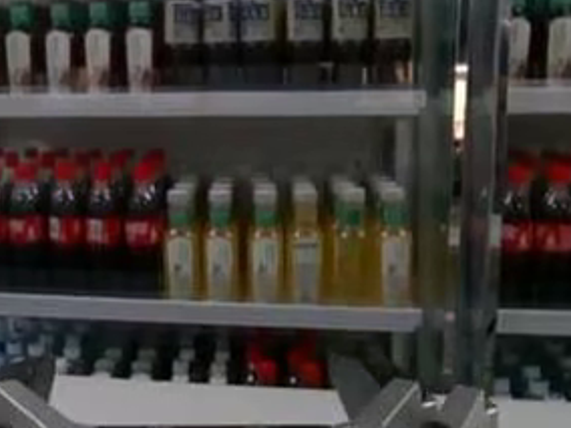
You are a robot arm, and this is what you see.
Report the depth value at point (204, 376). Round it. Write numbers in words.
one hundred twenty-one centimetres

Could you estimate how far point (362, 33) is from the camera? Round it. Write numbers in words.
one hundred sixteen centimetres

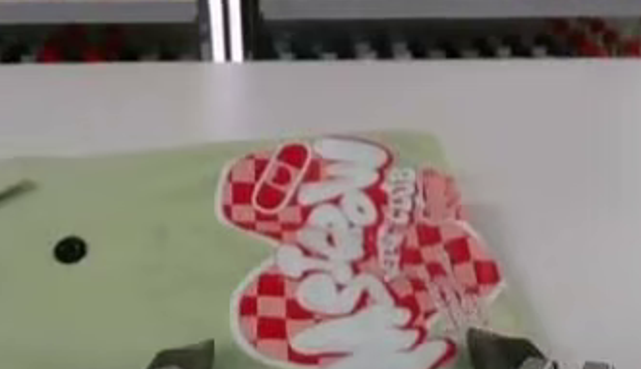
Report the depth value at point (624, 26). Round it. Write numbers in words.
one hundred thirty centimetres

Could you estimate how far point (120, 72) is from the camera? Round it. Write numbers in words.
fifty-four centimetres

